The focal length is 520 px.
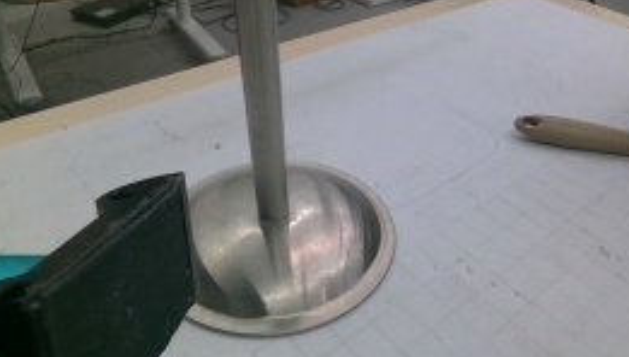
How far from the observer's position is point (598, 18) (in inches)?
24.92

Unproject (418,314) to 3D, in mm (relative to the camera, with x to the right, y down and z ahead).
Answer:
(58, 75, 285)

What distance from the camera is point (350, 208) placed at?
1.146 ft

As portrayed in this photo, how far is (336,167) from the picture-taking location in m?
0.391

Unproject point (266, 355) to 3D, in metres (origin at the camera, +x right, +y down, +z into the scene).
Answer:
(-0.023, 0.089, 0.271)

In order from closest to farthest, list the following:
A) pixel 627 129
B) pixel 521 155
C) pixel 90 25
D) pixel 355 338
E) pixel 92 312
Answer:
pixel 92 312
pixel 355 338
pixel 521 155
pixel 627 129
pixel 90 25

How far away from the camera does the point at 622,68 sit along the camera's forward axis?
51.7 centimetres

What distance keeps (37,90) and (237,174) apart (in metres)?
1.486

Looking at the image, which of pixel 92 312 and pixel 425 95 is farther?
pixel 425 95

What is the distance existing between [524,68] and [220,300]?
39.1cm

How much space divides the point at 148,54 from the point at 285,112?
1645mm

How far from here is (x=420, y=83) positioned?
492 mm

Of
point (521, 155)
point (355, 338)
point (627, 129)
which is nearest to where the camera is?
point (355, 338)

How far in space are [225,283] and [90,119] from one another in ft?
0.736

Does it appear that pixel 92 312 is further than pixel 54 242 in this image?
No

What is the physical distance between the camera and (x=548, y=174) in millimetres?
377

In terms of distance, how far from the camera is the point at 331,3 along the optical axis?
7.712 ft

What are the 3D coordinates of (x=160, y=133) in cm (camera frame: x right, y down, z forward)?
(-11.9, -3.5, 43.2)

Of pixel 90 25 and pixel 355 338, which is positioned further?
pixel 90 25

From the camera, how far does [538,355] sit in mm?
261

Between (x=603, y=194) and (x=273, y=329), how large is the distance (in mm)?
254

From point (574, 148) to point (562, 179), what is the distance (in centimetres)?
4.6

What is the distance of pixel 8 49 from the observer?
1760 mm
